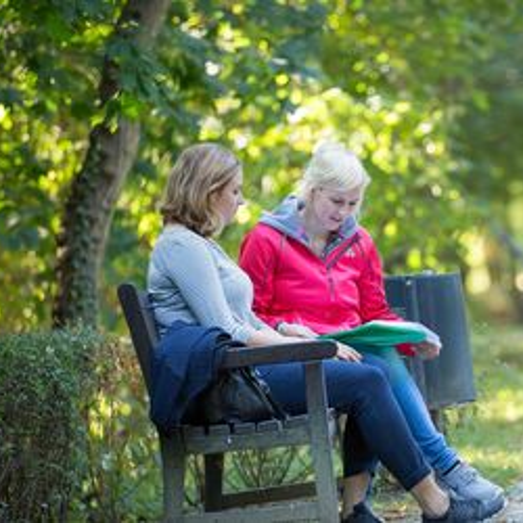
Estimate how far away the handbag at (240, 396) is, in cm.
1226.8
